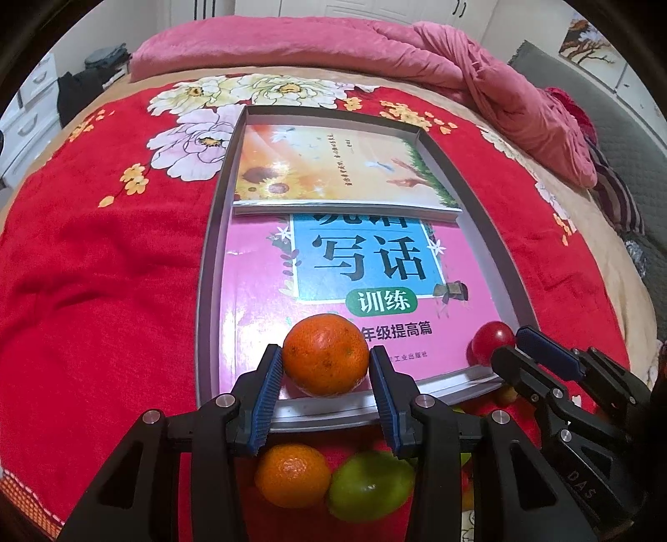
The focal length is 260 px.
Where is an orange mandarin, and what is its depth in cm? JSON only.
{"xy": [326, 355], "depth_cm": 10.3}
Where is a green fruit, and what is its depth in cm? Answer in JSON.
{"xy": [369, 486], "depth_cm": 9.5}
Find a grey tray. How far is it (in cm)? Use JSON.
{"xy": [209, 267], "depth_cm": 13.2}
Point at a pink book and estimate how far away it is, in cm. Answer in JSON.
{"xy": [259, 292], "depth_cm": 15.5}
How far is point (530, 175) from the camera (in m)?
0.33
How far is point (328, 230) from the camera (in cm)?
18.8
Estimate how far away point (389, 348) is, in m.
0.15
